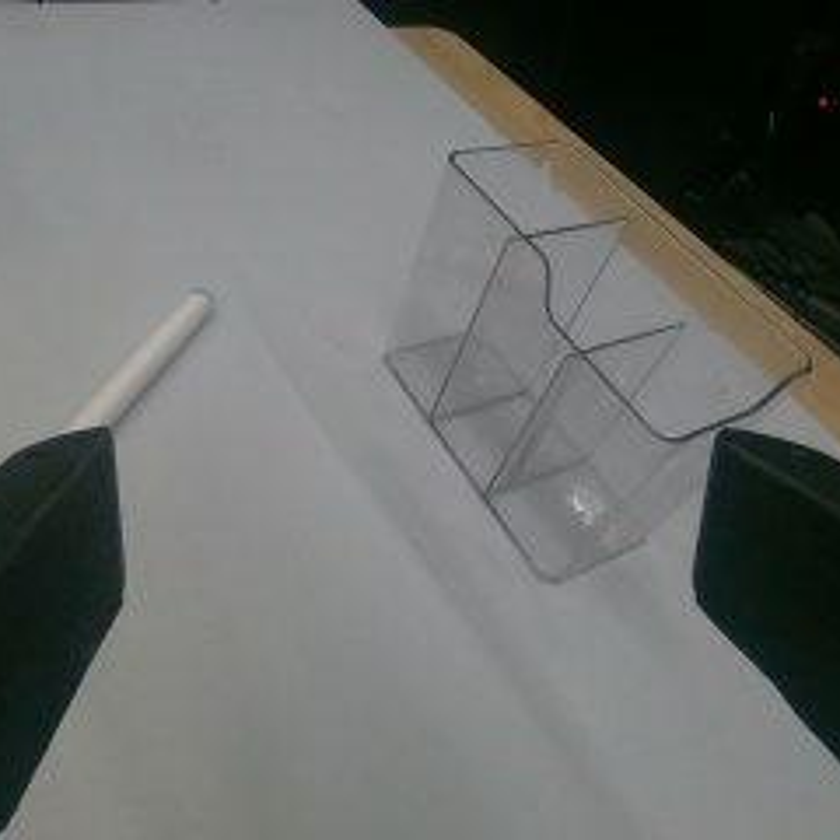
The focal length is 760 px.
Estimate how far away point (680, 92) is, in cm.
161.9
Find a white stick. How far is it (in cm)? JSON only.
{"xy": [110, 404], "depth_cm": 28.5}
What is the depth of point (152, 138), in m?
0.425
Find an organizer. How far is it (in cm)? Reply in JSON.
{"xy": [579, 355], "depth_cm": 23.5}
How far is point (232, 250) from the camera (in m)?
0.375
